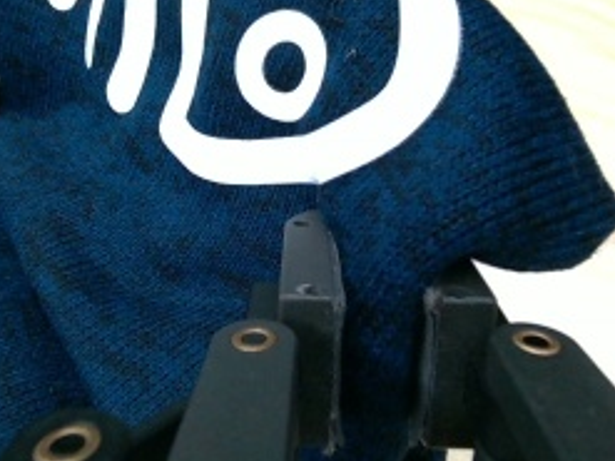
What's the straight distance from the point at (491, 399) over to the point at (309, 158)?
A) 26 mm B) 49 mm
B) 49 mm

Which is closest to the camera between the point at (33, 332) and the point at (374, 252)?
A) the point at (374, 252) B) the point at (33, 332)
A) the point at (374, 252)

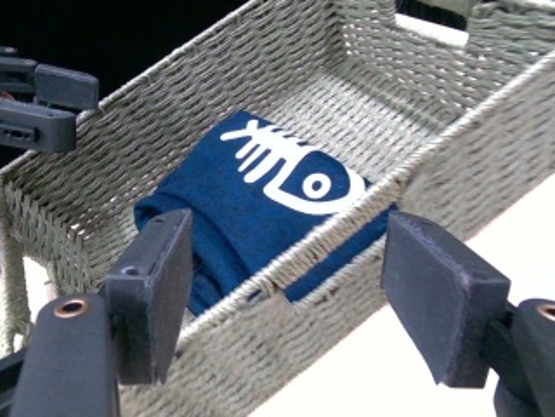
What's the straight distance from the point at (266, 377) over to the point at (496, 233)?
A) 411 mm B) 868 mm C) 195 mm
C) 195 mm

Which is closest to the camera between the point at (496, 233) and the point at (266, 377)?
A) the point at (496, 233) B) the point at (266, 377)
B) the point at (266, 377)

